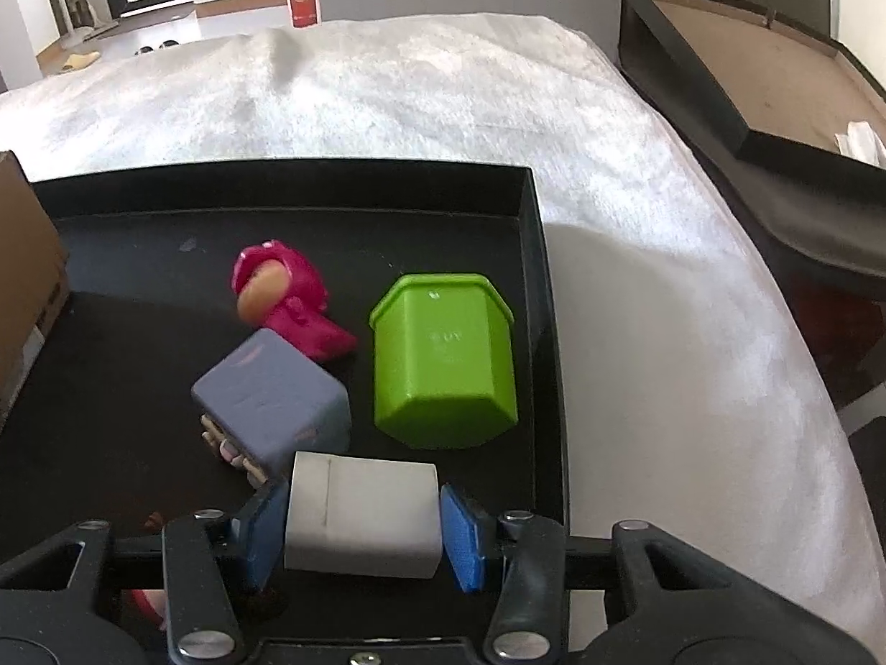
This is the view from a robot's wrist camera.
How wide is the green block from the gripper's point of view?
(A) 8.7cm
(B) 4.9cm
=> (B) 4.9cm
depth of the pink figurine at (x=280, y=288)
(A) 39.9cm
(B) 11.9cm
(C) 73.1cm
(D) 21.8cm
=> (D) 21.8cm
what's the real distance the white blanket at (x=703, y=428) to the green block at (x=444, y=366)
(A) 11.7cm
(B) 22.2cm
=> (A) 11.7cm
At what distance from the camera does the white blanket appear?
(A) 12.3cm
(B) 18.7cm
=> (B) 18.7cm
